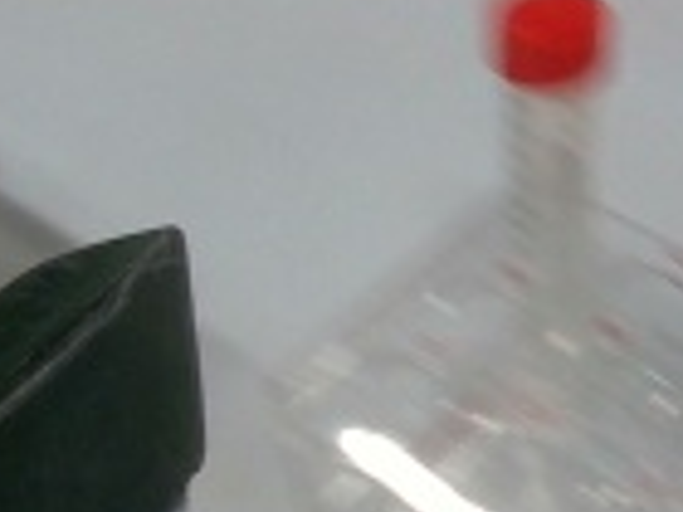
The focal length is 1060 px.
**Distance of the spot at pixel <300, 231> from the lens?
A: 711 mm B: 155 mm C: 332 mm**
C: 332 mm

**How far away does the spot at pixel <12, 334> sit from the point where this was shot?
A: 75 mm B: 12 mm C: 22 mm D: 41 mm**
A: 75 mm

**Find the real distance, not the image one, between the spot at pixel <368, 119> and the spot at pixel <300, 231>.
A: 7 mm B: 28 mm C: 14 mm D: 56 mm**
D: 56 mm

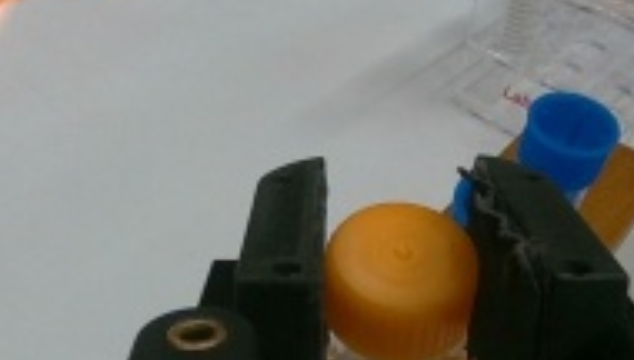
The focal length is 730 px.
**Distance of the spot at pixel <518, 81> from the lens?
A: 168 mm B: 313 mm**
B: 313 mm

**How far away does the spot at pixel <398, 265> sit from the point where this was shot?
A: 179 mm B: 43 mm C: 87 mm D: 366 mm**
C: 87 mm

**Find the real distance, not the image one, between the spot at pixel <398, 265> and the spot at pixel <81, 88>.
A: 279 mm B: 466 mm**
A: 279 mm

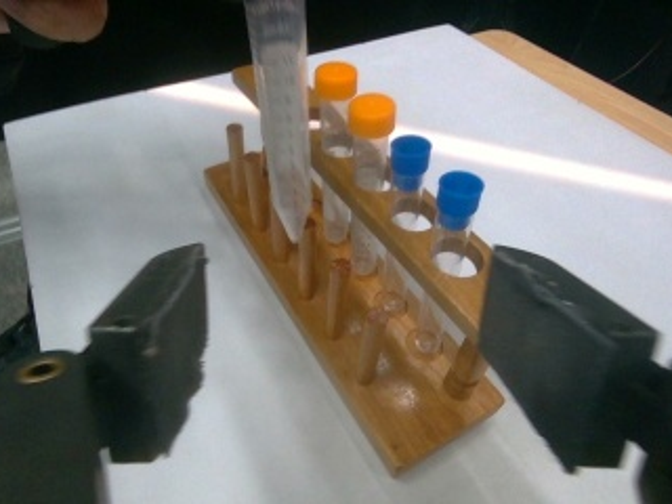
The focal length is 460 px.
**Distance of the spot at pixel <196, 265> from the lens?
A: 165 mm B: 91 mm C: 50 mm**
B: 91 mm

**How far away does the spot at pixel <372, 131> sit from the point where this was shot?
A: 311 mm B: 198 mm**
B: 198 mm

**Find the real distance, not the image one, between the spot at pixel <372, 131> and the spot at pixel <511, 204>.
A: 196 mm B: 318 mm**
A: 196 mm

